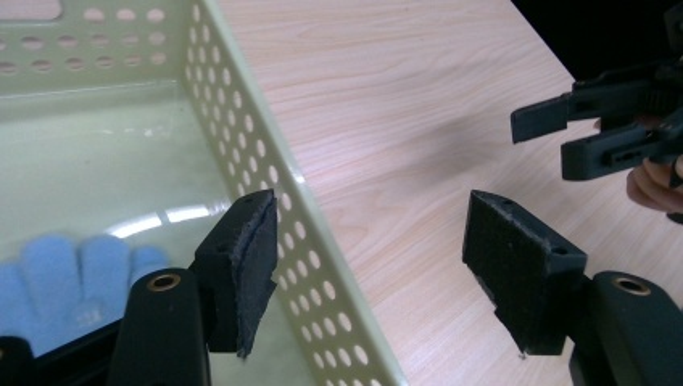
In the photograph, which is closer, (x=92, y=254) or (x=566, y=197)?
(x=92, y=254)

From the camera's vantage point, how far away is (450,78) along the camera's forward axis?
384 mm

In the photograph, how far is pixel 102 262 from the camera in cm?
17.0

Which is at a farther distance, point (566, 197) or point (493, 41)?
point (493, 41)

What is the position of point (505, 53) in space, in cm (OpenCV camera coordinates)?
(21.5, -18.4, 45.7)

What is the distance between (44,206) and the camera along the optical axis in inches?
7.27

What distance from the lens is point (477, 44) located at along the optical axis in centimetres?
43.9

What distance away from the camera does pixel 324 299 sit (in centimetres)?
16.3

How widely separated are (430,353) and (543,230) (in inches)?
7.93

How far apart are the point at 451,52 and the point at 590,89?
195 mm

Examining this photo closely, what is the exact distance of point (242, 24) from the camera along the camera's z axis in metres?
0.30

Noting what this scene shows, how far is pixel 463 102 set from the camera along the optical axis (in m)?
0.37

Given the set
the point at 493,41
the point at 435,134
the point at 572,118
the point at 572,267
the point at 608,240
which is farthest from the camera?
the point at 493,41

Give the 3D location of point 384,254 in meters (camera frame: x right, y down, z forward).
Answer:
(0.031, 0.045, 0.256)

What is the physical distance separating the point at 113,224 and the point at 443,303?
0.22 m

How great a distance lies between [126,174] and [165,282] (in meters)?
0.17

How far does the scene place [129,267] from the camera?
0.17 m

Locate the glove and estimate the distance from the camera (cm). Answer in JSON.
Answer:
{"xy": [73, 279], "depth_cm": 16.3}

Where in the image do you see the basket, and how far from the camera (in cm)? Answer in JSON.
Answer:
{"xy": [266, 172], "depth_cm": 17.5}
